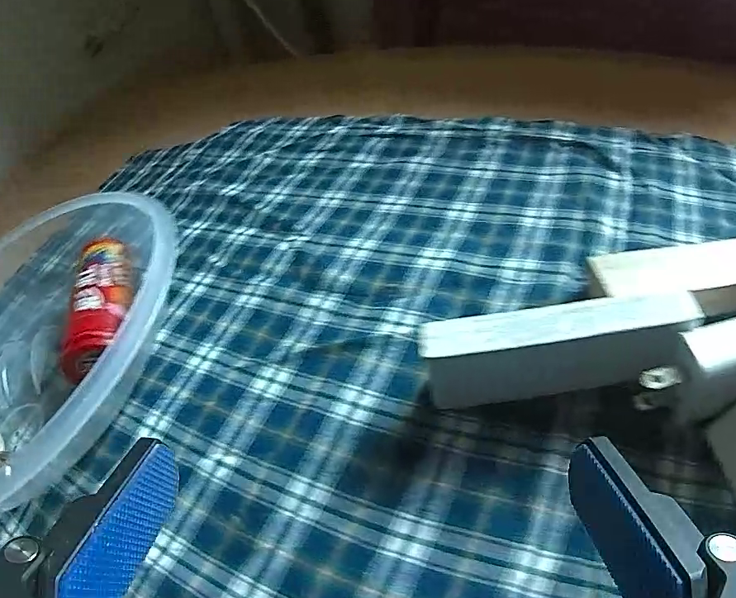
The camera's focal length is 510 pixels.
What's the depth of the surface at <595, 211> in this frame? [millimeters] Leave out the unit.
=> 222
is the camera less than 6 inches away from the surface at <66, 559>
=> Yes.
